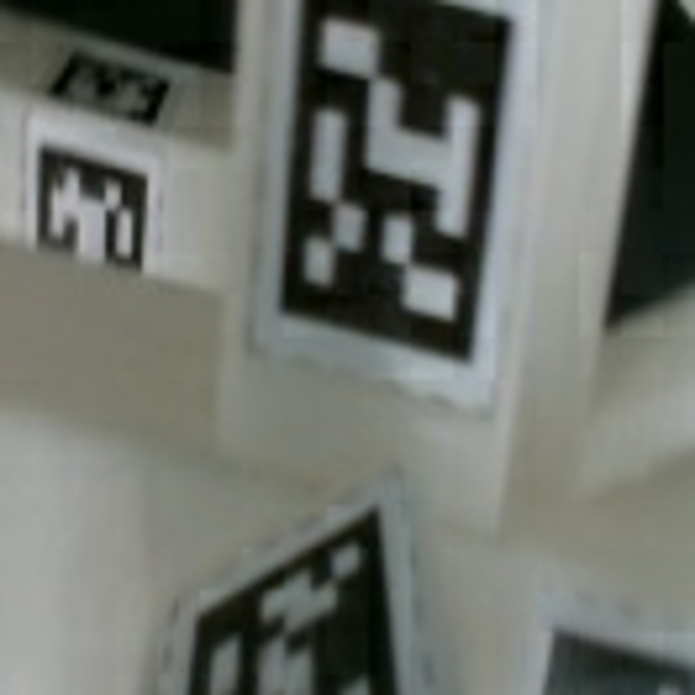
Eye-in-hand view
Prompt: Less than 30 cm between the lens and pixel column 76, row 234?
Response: Yes

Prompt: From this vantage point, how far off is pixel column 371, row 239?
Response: 8.2 cm

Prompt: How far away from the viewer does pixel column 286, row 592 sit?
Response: 8.1 cm

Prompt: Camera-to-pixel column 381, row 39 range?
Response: 7.8 cm

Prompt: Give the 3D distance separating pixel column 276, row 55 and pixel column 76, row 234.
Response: 8.7 cm

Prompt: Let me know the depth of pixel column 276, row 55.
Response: 7.8 cm

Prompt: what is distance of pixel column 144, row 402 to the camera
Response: 9.2 cm

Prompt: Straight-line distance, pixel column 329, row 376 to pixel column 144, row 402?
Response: 2.2 cm

